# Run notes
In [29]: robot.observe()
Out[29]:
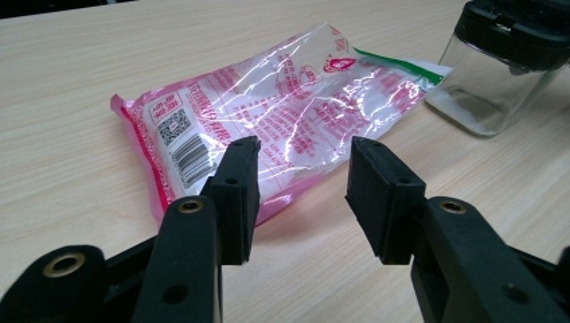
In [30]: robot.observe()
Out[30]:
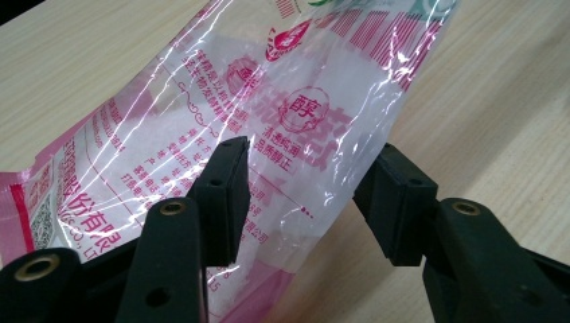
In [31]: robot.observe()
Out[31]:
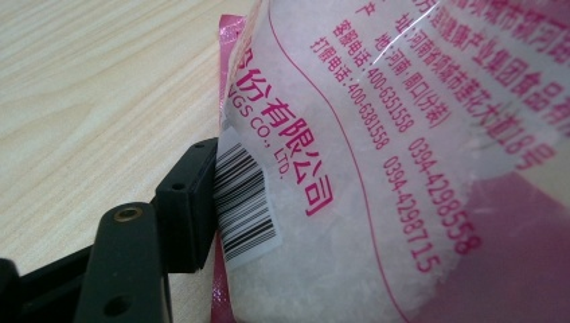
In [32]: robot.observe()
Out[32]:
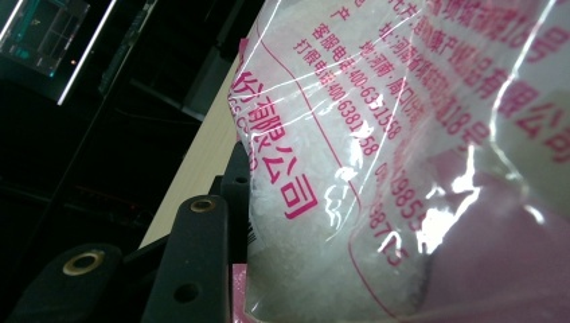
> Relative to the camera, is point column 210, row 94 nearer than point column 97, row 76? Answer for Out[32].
Nope
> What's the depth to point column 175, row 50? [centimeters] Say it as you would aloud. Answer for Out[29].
Thirty-two centimetres
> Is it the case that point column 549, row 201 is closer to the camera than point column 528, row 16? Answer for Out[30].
Yep
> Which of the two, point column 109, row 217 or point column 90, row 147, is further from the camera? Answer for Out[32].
Point column 109, row 217
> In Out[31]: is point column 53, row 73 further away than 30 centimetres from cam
Nope
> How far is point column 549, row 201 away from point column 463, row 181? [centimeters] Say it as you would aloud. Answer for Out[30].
Three centimetres
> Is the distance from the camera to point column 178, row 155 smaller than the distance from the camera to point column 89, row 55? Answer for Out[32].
Nope
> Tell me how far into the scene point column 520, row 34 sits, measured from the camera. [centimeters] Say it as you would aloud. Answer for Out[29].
Nineteen centimetres
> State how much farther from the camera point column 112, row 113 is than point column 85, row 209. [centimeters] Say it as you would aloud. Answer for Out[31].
Two centimetres
